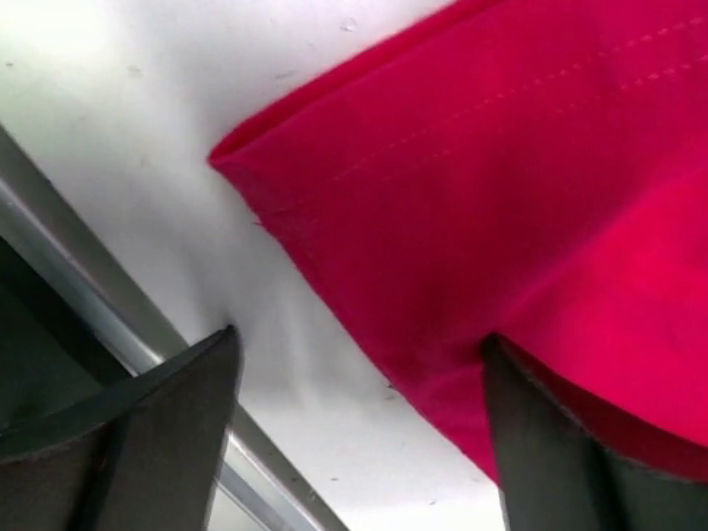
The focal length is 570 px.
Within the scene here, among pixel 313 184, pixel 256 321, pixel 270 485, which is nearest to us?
pixel 313 184

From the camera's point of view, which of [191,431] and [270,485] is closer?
[191,431]

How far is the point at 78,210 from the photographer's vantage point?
0.130m

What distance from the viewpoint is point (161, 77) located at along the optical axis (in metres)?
0.111

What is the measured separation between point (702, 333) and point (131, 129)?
0.468 ft

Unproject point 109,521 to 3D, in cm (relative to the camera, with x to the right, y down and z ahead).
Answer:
(-3.5, 3.6, 8.1)

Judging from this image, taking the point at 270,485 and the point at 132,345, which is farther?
the point at 270,485

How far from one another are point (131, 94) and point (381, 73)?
1.94 inches

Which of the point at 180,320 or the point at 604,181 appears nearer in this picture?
the point at 604,181

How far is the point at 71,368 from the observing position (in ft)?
0.480

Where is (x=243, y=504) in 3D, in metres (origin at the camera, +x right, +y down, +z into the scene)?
(-0.038, 0.083, 0.197)

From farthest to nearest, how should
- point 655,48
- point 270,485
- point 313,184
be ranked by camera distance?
1. point 270,485
2. point 313,184
3. point 655,48

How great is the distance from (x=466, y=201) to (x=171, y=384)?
6.9cm

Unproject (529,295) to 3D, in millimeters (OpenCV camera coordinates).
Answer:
(42, 7, 134)

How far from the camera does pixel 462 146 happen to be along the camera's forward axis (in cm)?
11.4

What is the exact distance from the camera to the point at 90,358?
0.148 metres

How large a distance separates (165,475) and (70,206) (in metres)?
0.066

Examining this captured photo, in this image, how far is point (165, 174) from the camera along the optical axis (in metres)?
0.123

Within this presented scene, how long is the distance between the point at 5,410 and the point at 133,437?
0.307 feet

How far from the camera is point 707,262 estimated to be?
12.6 cm

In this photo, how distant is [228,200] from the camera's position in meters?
0.126

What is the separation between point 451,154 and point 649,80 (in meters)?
0.039

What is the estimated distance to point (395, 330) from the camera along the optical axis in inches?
5.62
